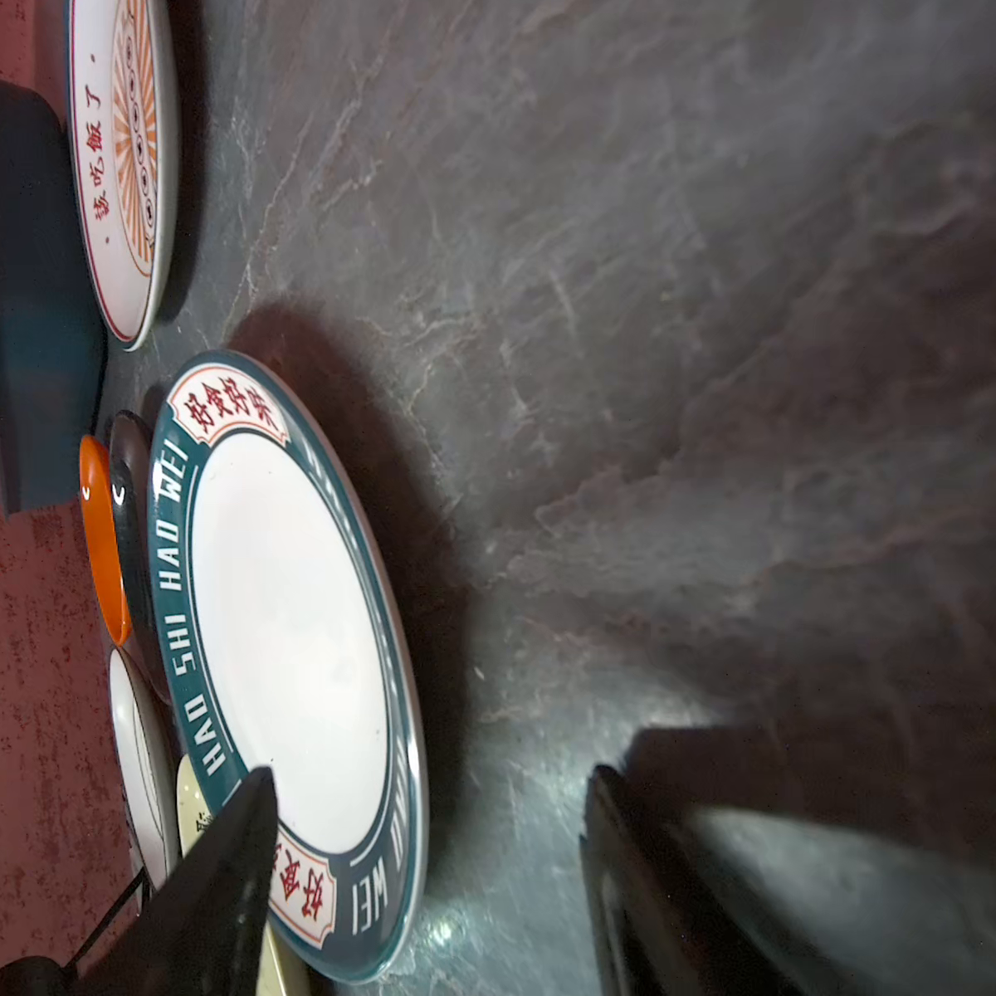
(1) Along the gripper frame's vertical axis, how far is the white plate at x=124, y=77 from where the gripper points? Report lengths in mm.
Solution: Go 129 millimetres up.
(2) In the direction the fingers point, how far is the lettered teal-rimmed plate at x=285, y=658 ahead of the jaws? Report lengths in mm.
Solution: 88 millimetres or so.
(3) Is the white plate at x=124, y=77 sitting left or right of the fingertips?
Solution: Confirmed: left.
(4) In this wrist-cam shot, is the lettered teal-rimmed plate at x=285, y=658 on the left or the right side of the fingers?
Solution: Left, as far as I can tell.
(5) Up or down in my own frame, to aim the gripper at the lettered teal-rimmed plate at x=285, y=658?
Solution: Move down.
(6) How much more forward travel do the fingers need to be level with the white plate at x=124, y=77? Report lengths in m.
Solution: Looks like 0.250 metres.
